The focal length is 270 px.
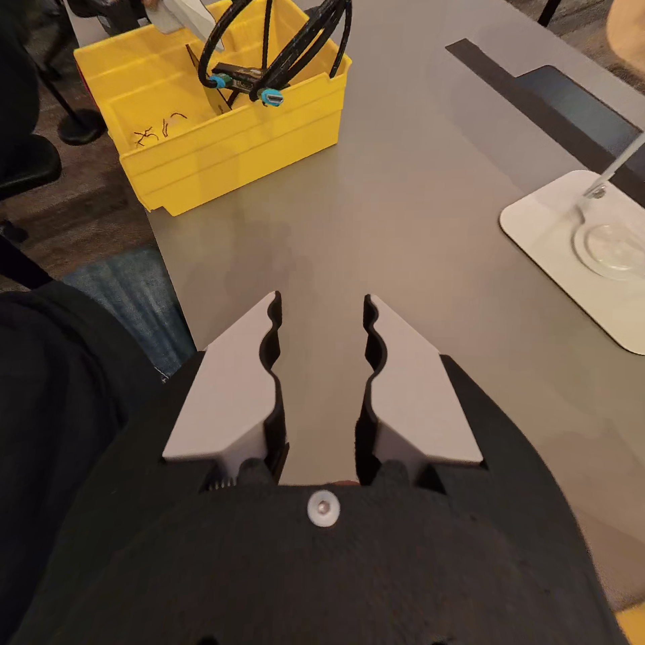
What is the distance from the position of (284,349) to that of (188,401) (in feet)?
0.764

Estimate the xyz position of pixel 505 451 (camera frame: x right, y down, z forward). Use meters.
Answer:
(0.043, 0.030, 0.064)

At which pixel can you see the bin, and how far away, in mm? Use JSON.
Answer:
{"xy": [226, 164], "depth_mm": 345}

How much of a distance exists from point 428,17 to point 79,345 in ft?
2.604

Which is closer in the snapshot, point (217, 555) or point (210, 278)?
point (217, 555)

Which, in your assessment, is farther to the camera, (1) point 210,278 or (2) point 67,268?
(2) point 67,268

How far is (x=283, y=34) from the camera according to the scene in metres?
0.400

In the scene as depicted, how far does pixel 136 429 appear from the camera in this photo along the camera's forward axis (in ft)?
0.220

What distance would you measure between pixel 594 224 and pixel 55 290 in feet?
2.179

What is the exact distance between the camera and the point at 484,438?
0.066 meters

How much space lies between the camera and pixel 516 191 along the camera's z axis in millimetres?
370

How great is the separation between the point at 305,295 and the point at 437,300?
15.8 cm

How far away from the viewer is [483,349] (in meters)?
0.299

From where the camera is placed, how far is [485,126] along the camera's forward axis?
1.353ft

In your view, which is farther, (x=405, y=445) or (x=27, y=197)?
(x=27, y=197)

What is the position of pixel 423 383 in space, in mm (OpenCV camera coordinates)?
(30, 18, 82)

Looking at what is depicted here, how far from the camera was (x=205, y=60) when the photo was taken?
0.895 ft

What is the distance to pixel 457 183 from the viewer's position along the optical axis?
0.378 metres

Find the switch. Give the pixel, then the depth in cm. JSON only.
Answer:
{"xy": [241, 75], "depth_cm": 32.9}
